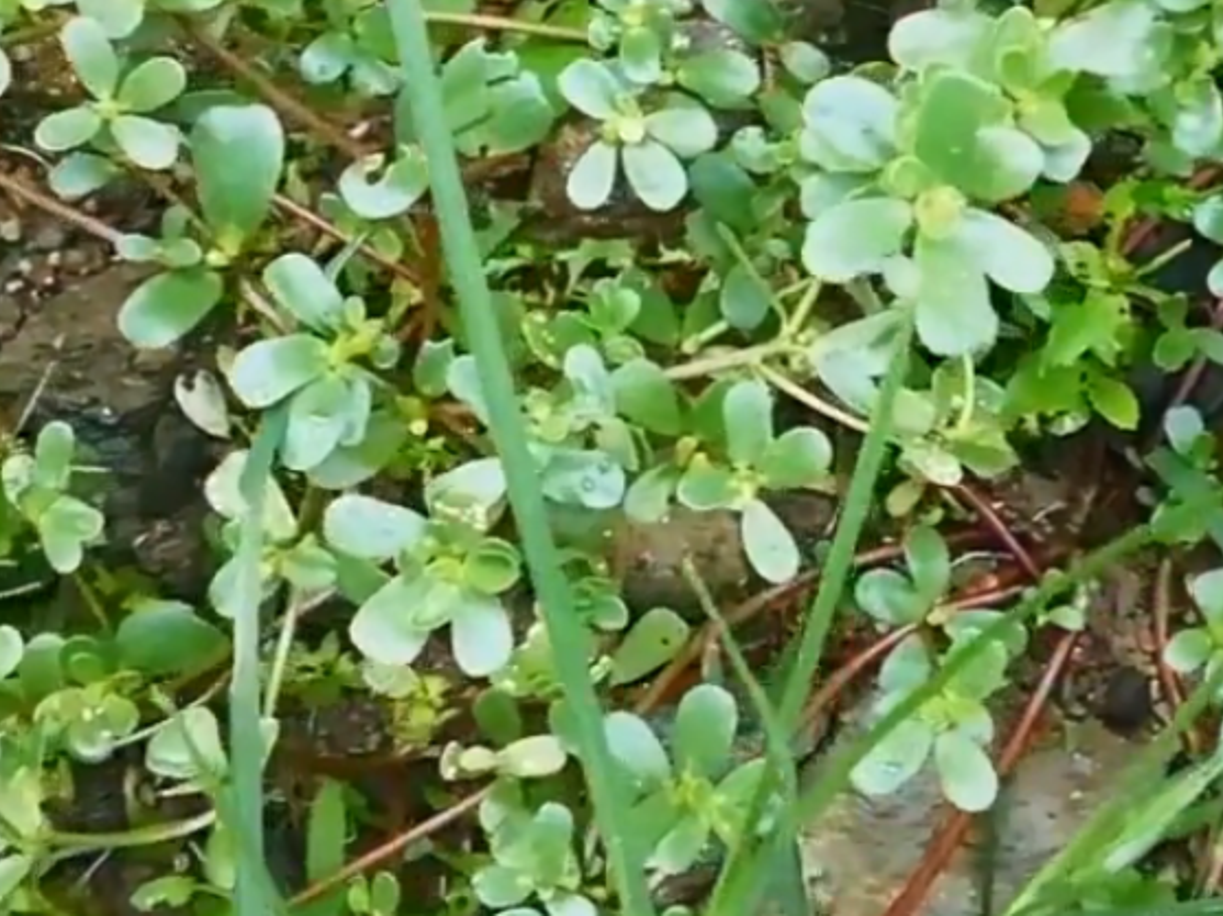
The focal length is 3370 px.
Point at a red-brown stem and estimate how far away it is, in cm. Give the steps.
Position in the image: (277, 95)
Edge pixels: (185, 29), (363, 154)
Size in the image = √((363 - 185)² + (154 - 29)²) = 218 px
Real size ≈ 3.7 cm
Depth = focal length × real size / size in the image = 3370 × 3.7 / 218 = 57.2 cm
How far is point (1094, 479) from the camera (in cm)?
59.4
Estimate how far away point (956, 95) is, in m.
0.502
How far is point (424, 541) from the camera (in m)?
0.533
